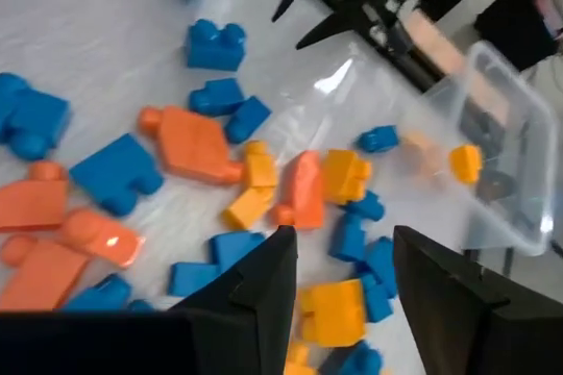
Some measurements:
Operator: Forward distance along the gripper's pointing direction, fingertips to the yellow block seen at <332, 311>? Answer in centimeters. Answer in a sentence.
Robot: The fingertips would come level with the yellow block seen at <332, 311> after a forward move of 19.7 centimeters.
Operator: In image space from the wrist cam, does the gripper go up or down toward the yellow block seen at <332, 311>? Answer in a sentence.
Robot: Going by the hand-eye camera, the hand must shift toward the yellow block seen at <332, 311> down.
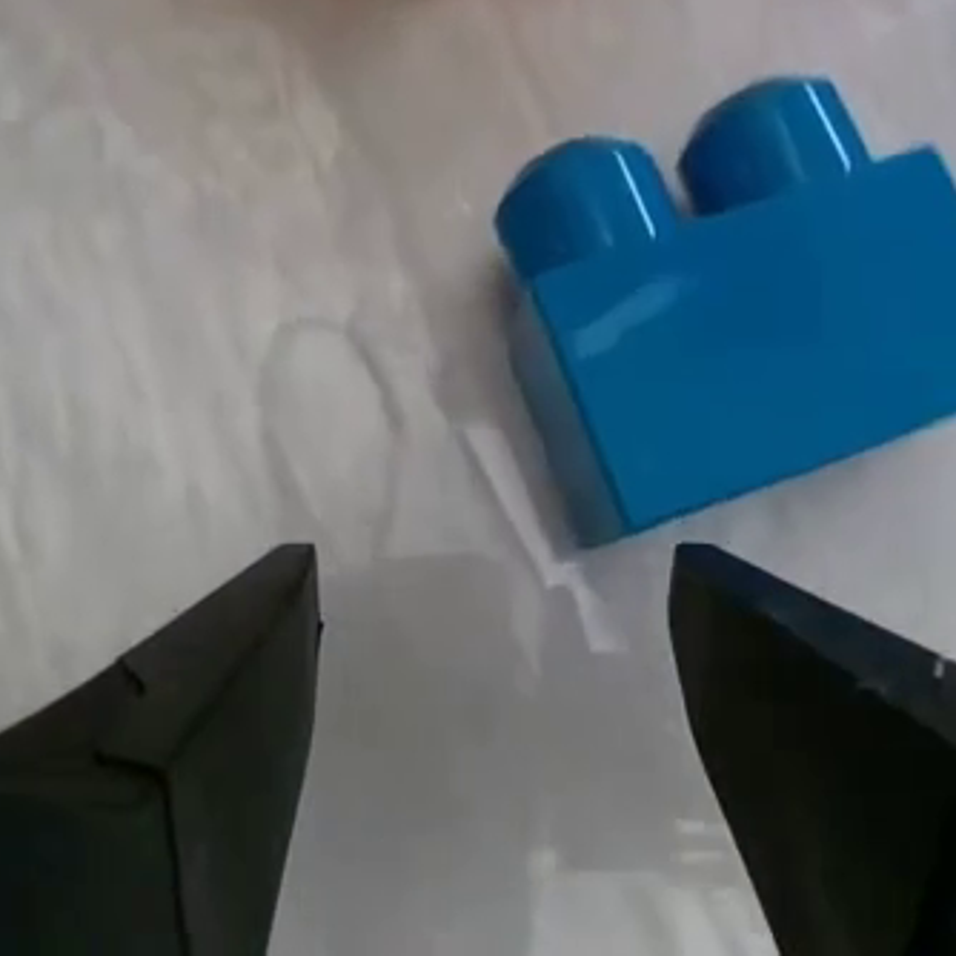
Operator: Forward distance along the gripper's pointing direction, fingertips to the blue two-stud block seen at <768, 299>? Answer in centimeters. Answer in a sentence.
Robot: The fingertips would come level with the blue two-stud block seen at <768, 299> after a forward move of 3.4 centimeters.
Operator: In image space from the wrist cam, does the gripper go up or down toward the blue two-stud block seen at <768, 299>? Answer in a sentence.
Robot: Going by the hand-eye camera, the hand must shift toward the blue two-stud block seen at <768, 299> up.
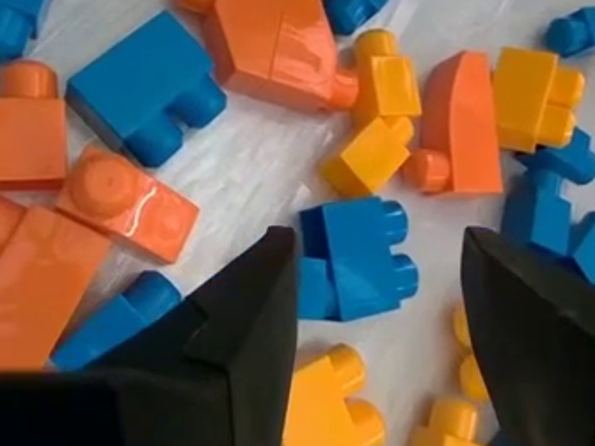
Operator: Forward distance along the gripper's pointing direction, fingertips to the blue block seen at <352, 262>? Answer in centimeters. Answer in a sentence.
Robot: The fingertips would come level with the blue block seen at <352, 262> after a forward move of 18.0 centimeters.
